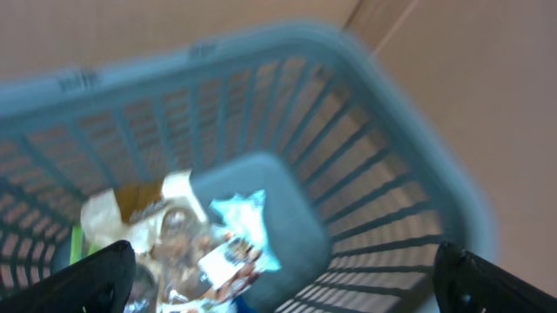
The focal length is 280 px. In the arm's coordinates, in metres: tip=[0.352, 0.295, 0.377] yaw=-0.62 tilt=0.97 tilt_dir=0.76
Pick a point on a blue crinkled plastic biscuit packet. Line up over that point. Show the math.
Blue crinkled plastic biscuit packet: at (238, 209)
Going straight down, the gripper lands at: (212, 290)
Offset right in the image ≈ 0.031 m
Offset up in the image ≈ 0.120 m
Image right, in the arm's axes = (cos(yaw), sin(yaw)) = (cos(-0.62), sin(-0.62)) = (0.814, -0.581)
Image up, in the arm's axes = (-sin(yaw), cos(yaw)) = (0.581, 0.814)
Move = offset right · image right + offset up · image up = 0.031 · (0.814, -0.581) + 0.120 · (0.581, 0.814) = (0.095, 0.080) m
New position = tip + move = (0.352, 0.295) + (0.095, 0.080) = (0.447, 0.375) m
Length of the move = √(0.095² + 0.080²) = 0.124 m
Lined up to begin with (within 0.02 m)? 0.124 ≥ 0.02, so no
